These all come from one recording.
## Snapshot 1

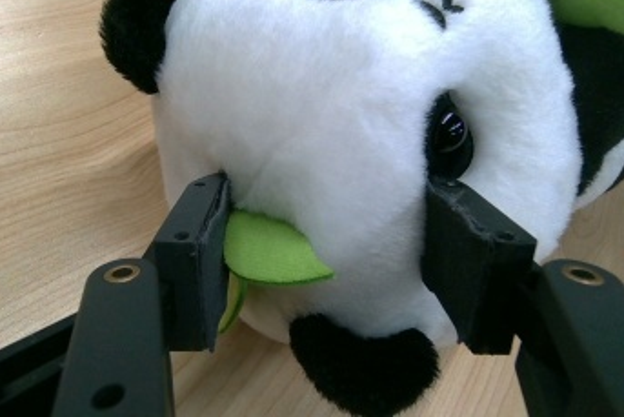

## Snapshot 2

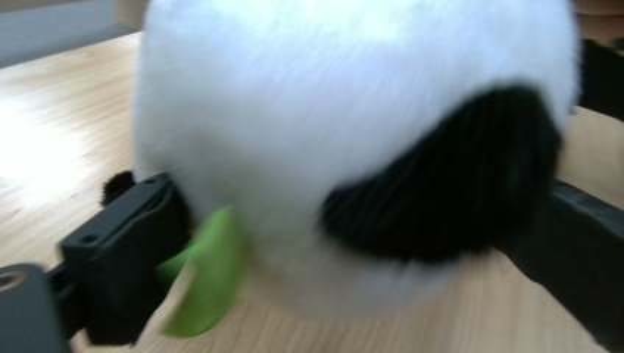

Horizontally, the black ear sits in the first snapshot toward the left.
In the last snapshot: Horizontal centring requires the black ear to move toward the left.
